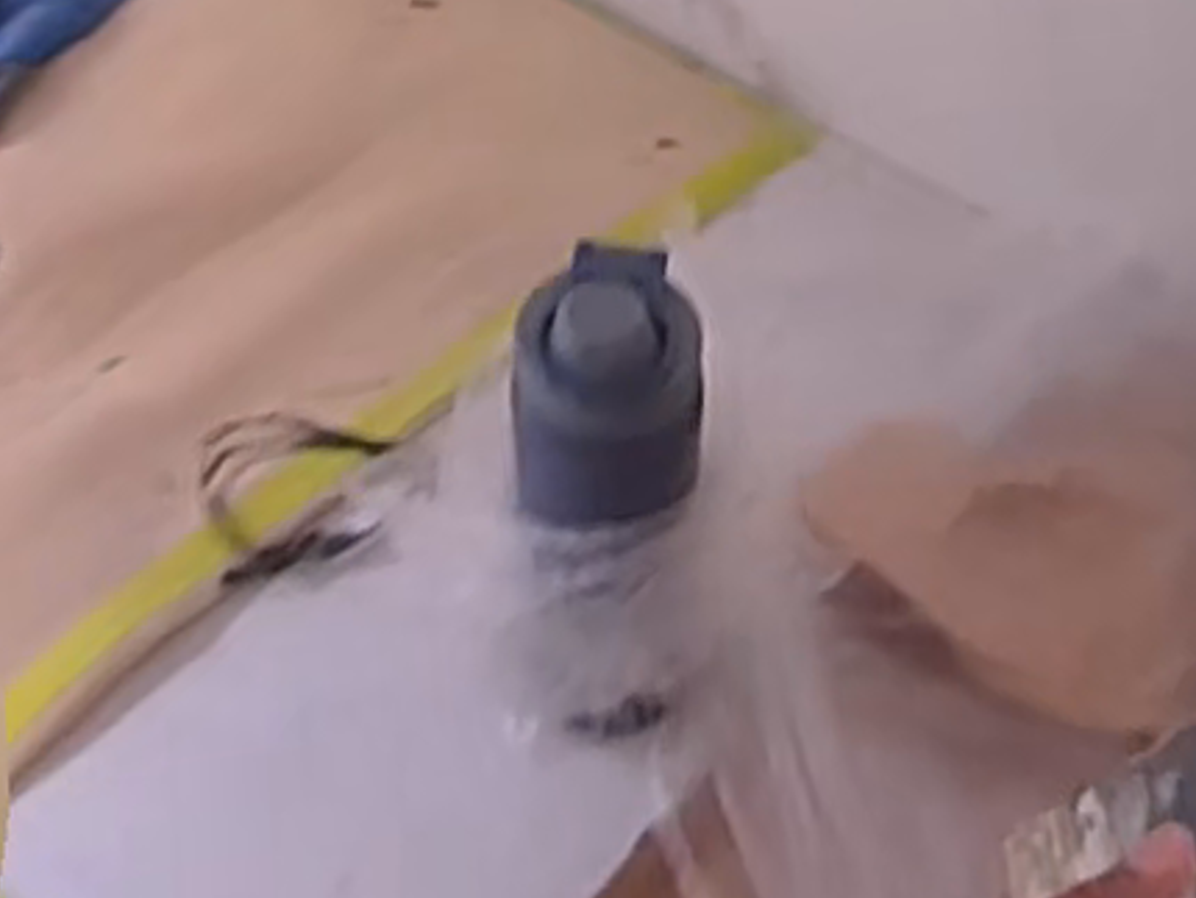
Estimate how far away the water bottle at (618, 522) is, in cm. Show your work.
Endpoints: (606, 241), (606, 743)
True size ≈ 20.0 cm
Size in the image = 743 − 241 = 502 px
Focal length ≈ 1760 px
Distance from the camera = focal length × true size ÷ size in the image = 1760 × 20.0 ÷ 502 = 70.1 cm
